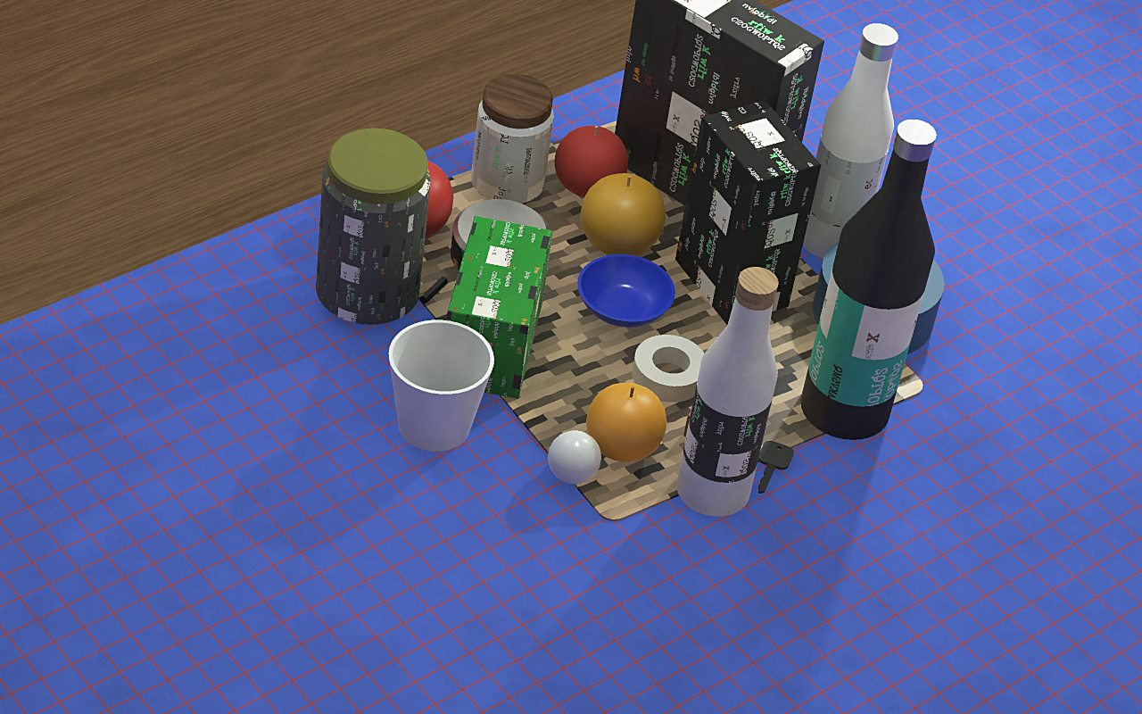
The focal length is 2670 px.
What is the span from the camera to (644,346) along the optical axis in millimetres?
2244

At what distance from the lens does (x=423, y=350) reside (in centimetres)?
216.6

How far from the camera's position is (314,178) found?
3.71 m

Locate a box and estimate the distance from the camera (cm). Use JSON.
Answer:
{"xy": [746, 203], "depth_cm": 221.3}

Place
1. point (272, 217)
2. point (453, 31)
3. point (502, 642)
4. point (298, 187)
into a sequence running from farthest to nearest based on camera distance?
point (453, 31) > point (298, 187) > point (272, 217) > point (502, 642)

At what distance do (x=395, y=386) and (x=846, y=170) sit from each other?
1.506 ft

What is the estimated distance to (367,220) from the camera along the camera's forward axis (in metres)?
2.16

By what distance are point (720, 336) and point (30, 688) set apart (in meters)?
0.58

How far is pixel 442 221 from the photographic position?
2.31m

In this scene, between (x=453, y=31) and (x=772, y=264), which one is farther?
(x=453, y=31)

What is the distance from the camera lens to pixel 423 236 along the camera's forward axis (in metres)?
2.22

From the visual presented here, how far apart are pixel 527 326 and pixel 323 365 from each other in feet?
0.61

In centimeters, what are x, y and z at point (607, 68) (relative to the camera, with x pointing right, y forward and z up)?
(5.4, 395.8, 42.8)

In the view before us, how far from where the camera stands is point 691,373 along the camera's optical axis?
2227mm

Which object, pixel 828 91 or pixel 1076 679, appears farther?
pixel 828 91

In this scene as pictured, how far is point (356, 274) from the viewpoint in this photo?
7.238 ft

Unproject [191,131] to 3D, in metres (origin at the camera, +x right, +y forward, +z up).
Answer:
(-0.534, 3.751, 0.317)

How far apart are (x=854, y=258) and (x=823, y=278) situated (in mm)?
192
